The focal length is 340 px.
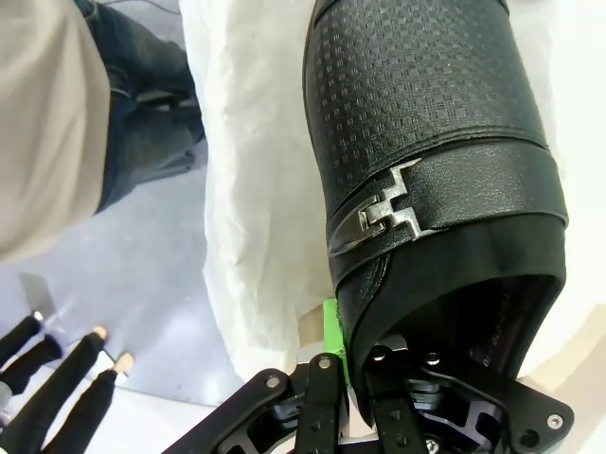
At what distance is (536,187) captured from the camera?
3.62 inches

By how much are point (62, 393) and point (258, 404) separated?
1.70 m

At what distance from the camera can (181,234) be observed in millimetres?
1298

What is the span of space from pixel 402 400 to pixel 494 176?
0.07m

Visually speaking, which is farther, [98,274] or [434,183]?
[98,274]

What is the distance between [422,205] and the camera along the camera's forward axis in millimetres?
99

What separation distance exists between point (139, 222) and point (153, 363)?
31.79 inches

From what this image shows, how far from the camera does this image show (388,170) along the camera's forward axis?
0.11m

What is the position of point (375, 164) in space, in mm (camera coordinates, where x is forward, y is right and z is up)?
(109, 21, 26)

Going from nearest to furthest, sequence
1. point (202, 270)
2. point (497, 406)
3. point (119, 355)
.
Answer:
point (497, 406)
point (202, 270)
point (119, 355)

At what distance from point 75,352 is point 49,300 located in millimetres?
397

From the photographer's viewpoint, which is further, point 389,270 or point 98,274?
point 98,274

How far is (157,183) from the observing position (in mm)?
1222

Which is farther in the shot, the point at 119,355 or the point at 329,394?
the point at 119,355

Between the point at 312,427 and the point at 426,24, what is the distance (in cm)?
13.9

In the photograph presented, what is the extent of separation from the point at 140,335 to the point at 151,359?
6.51 inches

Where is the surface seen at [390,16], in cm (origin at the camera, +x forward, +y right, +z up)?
(10.6, 3.0, 8.5)

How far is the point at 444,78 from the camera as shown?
10.0 cm

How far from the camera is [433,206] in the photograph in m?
0.10

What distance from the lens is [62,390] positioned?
118.8cm

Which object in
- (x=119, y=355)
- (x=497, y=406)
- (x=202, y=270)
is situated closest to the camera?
(x=497, y=406)

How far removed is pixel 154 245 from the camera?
1.33 metres

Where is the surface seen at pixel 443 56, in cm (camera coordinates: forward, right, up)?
(10.1, 4.6, 6.5)
